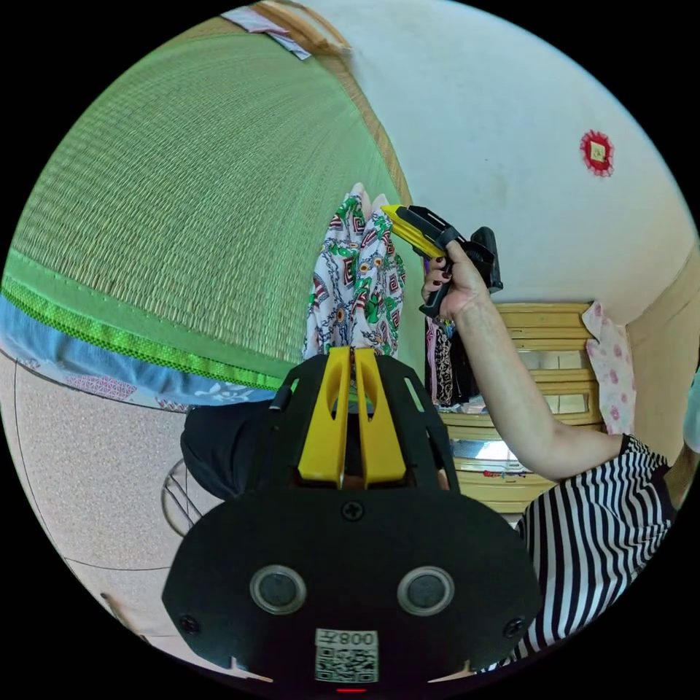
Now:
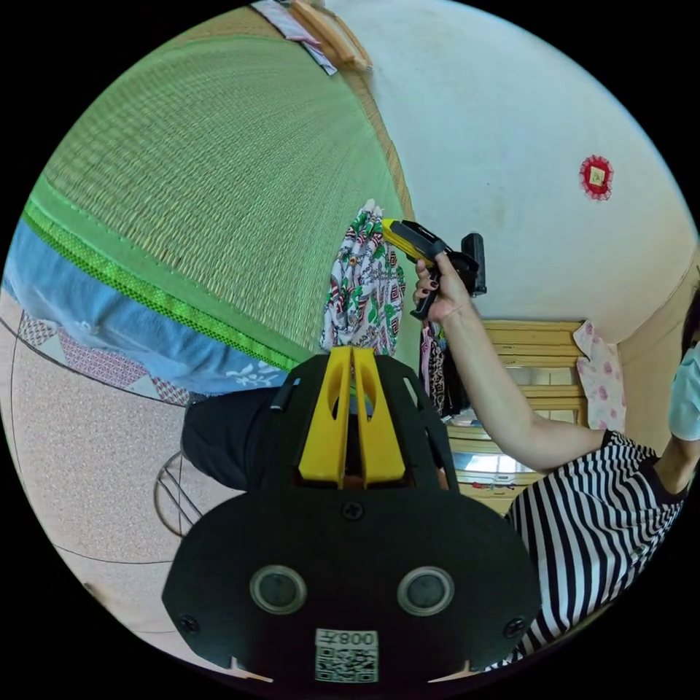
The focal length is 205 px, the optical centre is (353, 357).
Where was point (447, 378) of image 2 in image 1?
[455, 366]
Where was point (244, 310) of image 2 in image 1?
[193, 326]
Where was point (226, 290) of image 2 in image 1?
[168, 306]
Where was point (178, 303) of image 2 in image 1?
[115, 333]
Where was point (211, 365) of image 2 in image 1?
[176, 387]
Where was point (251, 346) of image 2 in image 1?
[206, 367]
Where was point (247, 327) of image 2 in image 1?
[199, 345]
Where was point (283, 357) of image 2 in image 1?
[251, 373]
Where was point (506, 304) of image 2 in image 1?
[513, 286]
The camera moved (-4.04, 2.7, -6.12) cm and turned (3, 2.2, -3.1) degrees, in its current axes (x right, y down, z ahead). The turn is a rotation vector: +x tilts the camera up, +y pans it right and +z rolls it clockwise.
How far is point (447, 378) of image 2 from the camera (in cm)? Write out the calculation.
In image 1: (455, 366)
Lens distortion: too large to triangulate
Depth by eye ≈ 187.6 cm
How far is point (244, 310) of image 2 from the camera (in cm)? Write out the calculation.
In image 1: (193, 326)
Lens distortion: too large to triangulate
Depth by eye ≈ 24.2 cm
